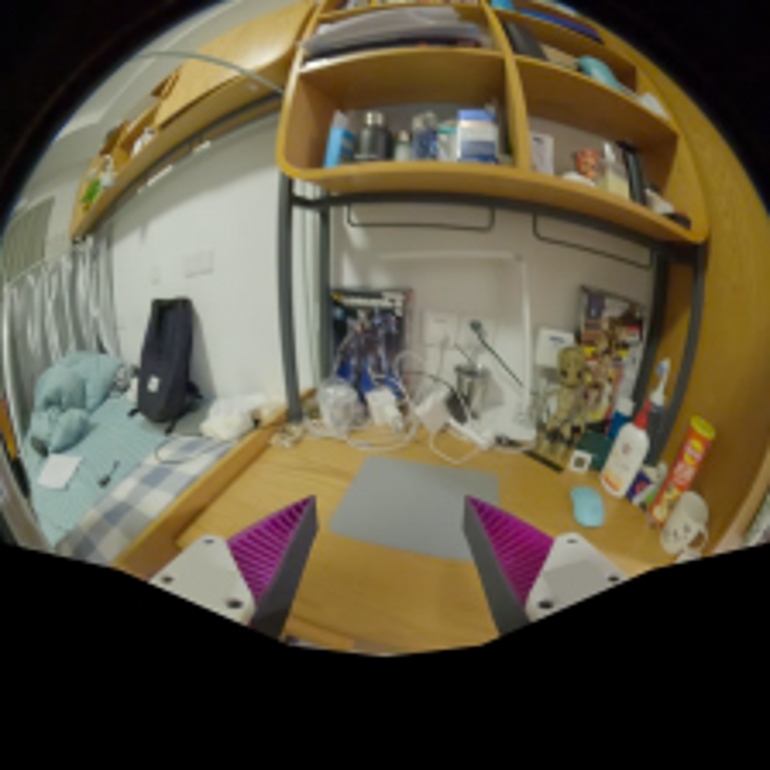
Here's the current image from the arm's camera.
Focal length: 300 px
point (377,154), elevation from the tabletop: 577 millimetres
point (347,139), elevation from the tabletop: 623 millimetres
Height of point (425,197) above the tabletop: 511 millimetres
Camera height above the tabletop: 392 millimetres
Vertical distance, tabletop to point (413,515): 0 millimetres
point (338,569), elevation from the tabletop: 0 millimetres
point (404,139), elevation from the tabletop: 632 millimetres
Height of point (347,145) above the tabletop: 608 millimetres
